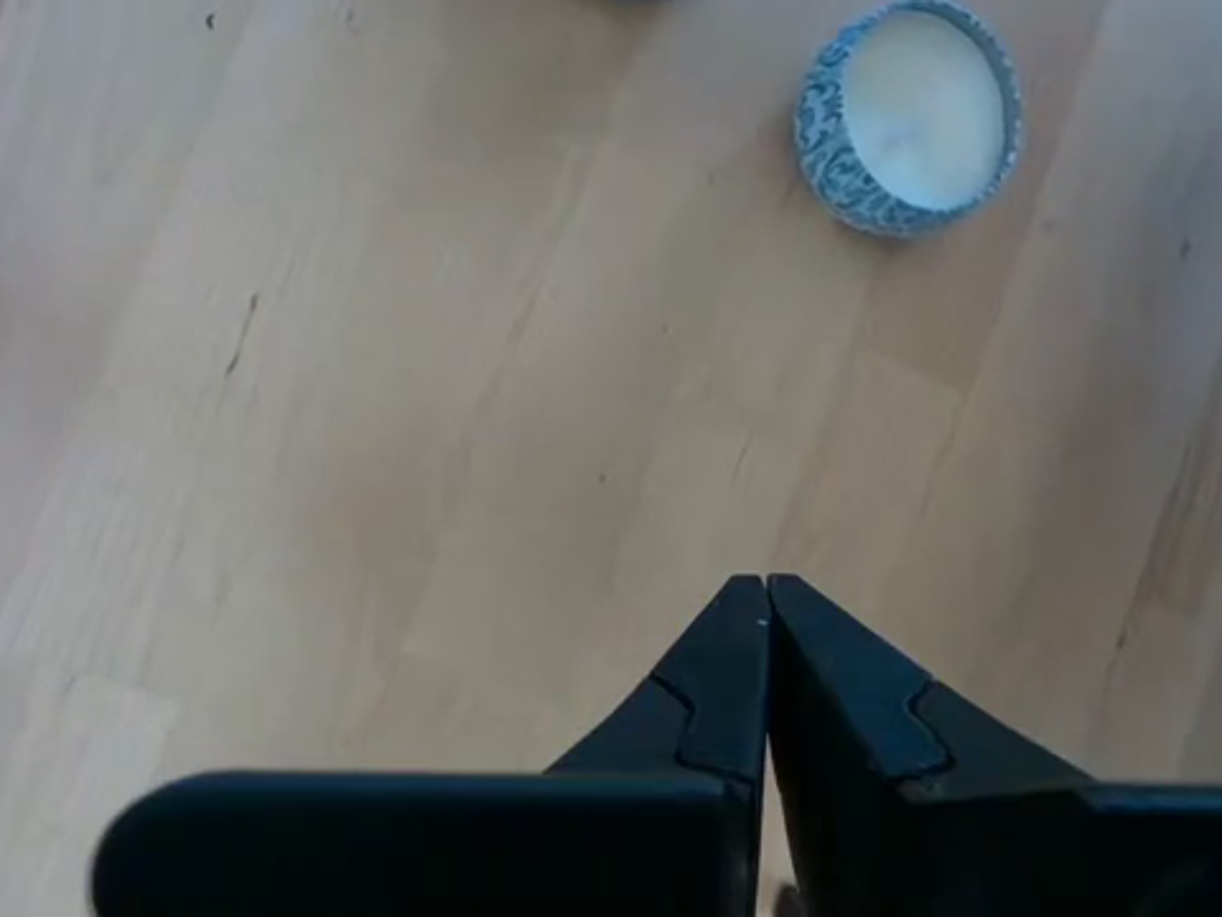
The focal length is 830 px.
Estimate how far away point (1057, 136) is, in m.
0.28
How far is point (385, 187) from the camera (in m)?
0.22
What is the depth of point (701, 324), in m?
0.25
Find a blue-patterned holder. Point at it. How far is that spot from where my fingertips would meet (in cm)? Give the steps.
Where the fingertips would meet: pixel (758, 611), depth ≈ 11.0 cm
Blue-patterned holder: pixel (869, 207), depth ≈ 23.2 cm
Ahead = object depth - fingertip depth = 23.2 - 11.0 = 12.2 cm
Right of the fingertips ≈ 4.3 cm
Down from the fingertips ≈ -9.2 cm
Straight-line distance = sqrt(ahead^2 + right^2 + down^2) = sqrt(12.2^2 + 4.3^2 + (-9.2)^2) = 15.9 cm
